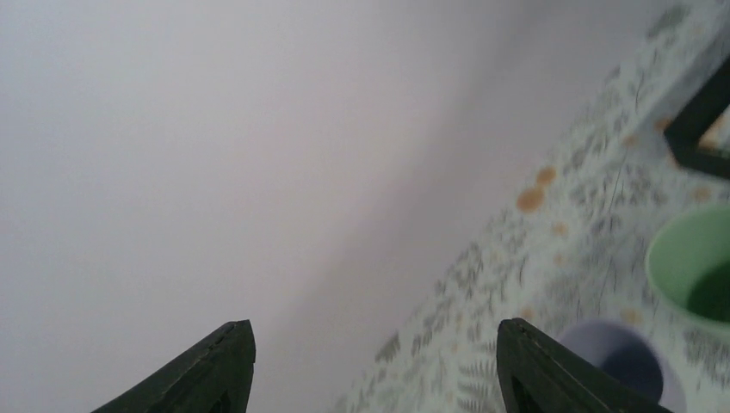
<question>Which side of the image has the mint tumbler @ 693,275 in it, right or left?</question>
<answer>right</answer>
<question>To set a sponge in the same half of the image as the lavender tumbler @ 624,366, should the robot put it in the left or right half?</question>
<answer>right</answer>
<question>With scissors working down from the picture's top, which of the mint tumbler @ 693,275 or the lavender tumbler @ 624,366 do they reach first?</question>
<answer>the mint tumbler</answer>
